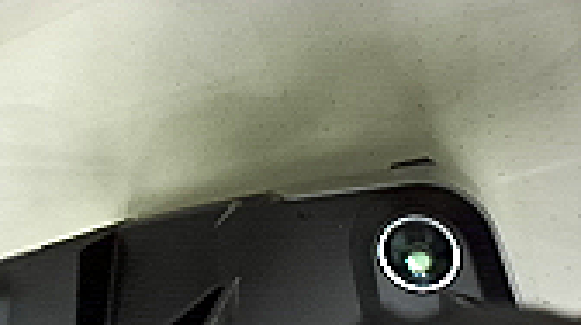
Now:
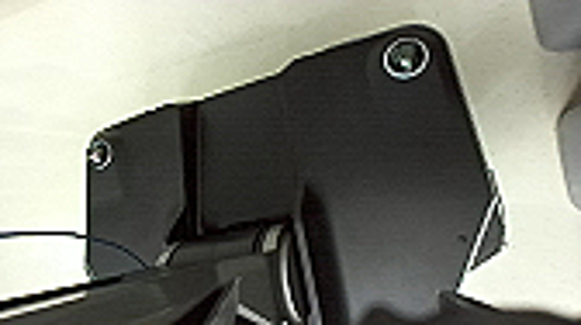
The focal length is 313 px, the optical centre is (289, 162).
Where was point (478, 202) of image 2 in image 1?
out of view
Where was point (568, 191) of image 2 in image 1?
out of view
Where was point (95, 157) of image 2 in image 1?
out of view
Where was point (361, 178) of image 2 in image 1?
out of view
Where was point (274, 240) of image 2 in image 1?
out of view
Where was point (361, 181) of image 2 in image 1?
out of view
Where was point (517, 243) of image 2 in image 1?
out of view
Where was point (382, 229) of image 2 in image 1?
out of view
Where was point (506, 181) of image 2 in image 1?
out of view
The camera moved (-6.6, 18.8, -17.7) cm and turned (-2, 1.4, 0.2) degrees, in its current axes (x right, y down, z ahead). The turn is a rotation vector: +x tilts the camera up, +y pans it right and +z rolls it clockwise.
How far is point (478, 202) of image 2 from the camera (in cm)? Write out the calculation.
In image 1: out of view, so can't triangulate
Estimated depth ≈ 36.2 cm
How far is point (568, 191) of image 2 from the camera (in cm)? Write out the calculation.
In image 1: out of view, so can't triangulate
Estimated depth ≈ 54.8 cm
